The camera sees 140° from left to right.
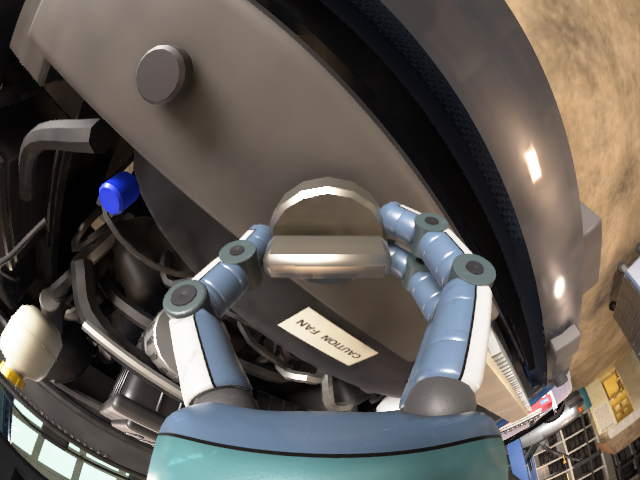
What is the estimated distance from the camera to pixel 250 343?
325 mm

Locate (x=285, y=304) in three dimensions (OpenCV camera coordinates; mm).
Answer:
(-27, 51, 202)

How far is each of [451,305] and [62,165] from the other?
1.547ft

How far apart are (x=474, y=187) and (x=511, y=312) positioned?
0.234 m

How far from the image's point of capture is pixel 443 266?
0.076 m

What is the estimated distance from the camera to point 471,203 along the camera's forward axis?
7.38 inches

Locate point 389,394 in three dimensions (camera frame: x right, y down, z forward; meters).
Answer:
(0.097, 0.215, 0.311)

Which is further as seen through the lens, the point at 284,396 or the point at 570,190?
the point at 284,396

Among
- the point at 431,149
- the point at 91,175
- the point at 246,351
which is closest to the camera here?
the point at 431,149

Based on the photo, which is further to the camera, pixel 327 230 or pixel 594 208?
pixel 594 208

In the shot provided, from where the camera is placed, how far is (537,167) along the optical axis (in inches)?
3.90

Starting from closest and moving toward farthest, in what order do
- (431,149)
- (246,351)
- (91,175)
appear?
(431,149)
(246,351)
(91,175)

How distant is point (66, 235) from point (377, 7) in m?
1.152

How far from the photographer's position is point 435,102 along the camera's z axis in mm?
105

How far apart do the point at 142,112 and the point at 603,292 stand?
3881 millimetres

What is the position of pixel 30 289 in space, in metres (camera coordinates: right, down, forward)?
(-0.939, 0.161, 0.456)

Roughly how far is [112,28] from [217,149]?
0.095 metres

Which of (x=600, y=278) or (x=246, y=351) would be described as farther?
(x=600, y=278)

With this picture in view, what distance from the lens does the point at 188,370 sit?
55mm

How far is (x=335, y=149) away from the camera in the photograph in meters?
0.112

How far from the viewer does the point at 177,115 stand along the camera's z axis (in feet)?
0.334

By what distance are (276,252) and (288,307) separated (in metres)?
0.117

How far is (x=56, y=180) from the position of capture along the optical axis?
0.246 metres
